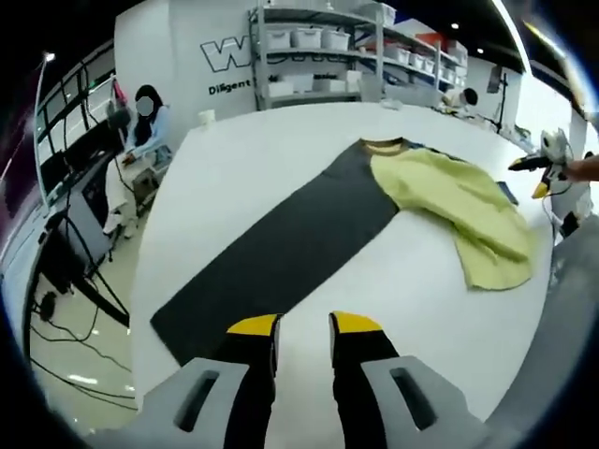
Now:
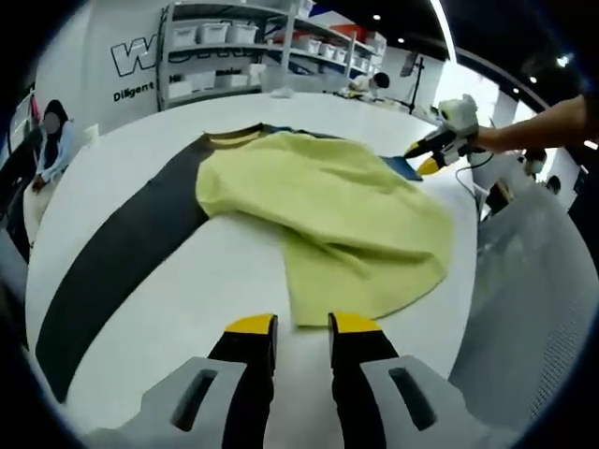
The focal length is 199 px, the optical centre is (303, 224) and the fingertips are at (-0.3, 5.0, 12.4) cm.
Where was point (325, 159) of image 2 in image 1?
[458, 177]
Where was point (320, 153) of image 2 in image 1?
[454, 172]
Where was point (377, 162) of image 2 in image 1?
[494, 185]
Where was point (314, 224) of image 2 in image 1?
[473, 225]
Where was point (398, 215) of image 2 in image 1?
[509, 228]
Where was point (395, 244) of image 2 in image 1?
[510, 246]
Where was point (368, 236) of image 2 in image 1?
[496, 238]
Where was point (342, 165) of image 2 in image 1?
[470, 183]
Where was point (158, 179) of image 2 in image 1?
[332, 171]
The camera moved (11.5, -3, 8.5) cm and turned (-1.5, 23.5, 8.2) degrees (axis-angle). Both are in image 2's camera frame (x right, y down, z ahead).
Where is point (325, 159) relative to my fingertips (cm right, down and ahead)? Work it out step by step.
In image 1: (458, 177)
Lens distortion: too large to triangulate
Depth by eye ≈ 31.5 cm
Right of the camera ≈ 3.6 cm
Down from the camera ≈ -10.6 cm
From the fingertips = (right, down, depth) - fingertips = (3.6, -10.6, 31.5) - (-0.3, 5.0, 12.4) = (3.9, -15.6, 19.1) cm
Is that point where the fingertips would close? no
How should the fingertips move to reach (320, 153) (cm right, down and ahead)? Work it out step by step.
In image 1: (454, 172)
Lens distortion: too large to triangulate
Depth by eye ≈ 31.7 cm
Right of the camera ≈ 2.8 cm
Down from the camera ≈ -11.7 cm
From the fingertips = (right, down, depth) - fingertips = (2.8, -11.7, 31.7) - (-0.3, 5.0, 12.4) = (3.1, -16.7, 19.3) cm
Is that point where the fingertips would close? no
